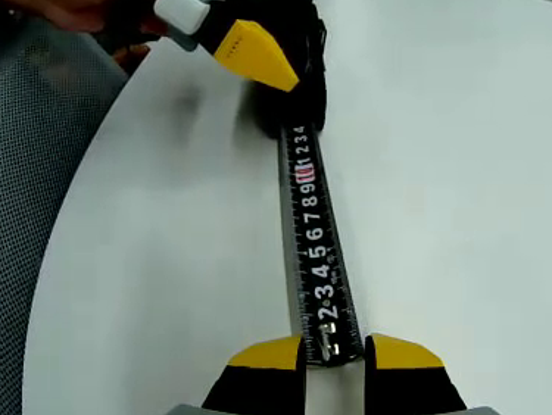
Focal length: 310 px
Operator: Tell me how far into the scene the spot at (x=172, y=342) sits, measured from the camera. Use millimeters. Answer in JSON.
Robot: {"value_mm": 145}
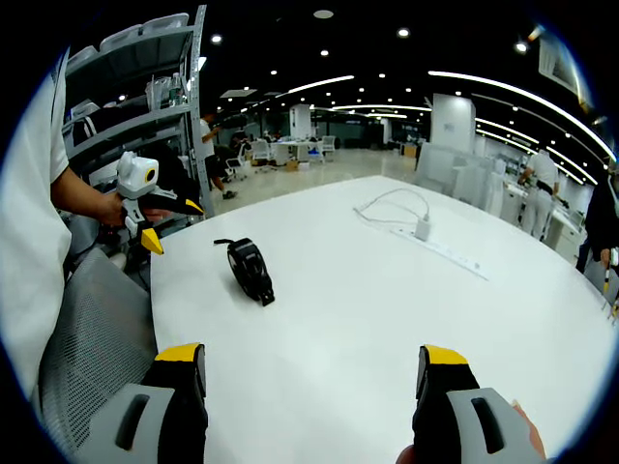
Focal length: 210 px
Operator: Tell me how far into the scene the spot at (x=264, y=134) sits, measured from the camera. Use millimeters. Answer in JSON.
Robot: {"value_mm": 4812}
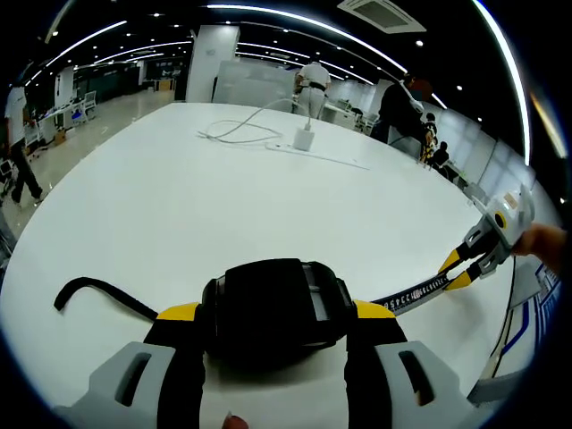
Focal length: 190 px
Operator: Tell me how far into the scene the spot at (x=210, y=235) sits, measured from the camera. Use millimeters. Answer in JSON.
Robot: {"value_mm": 191}
